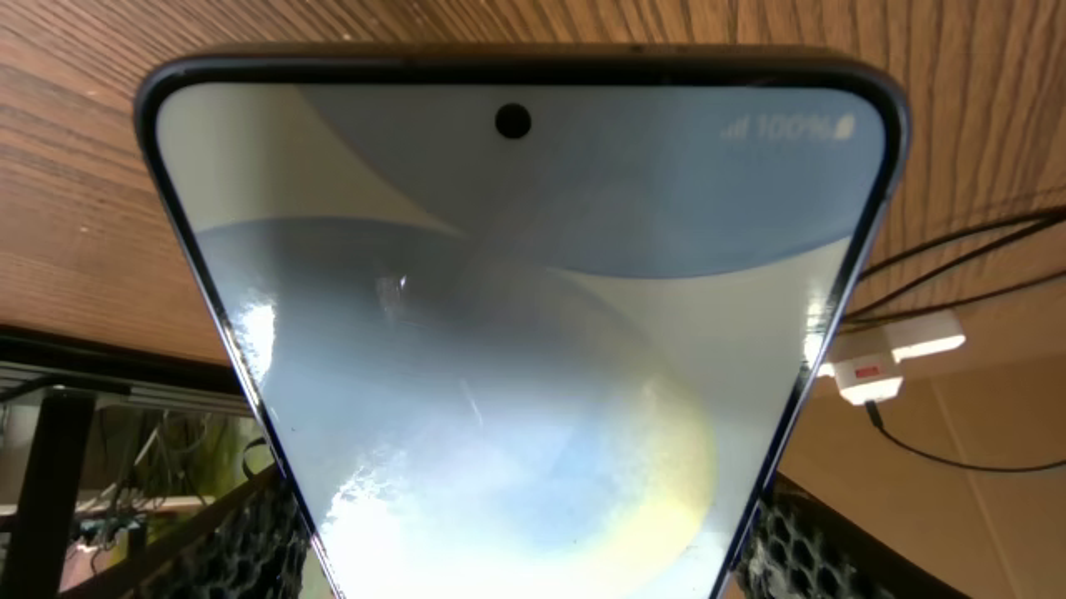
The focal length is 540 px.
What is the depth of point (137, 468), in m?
1.306
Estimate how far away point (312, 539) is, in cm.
9.2
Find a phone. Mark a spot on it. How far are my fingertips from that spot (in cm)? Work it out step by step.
Where the fingertips would meet: pixel (528, 492), depth: about 9.5 cm
Phone: pixel (527, 247), depth: about 6.1 cm
Ahead = object depth - fingertip depth = 6.1 - 9.5 = -3.4 cm
Right of the fingertips: about 0.0 cm
Down from the fingertips: about -4.0 cm
Straight-line distance = sqrt(ahead^2 + right^2 + down^2) = sqrt((-3.4)^2 + 0.0^2 + (-4.0)^2) = 5.2 cm
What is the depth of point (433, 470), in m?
0.082
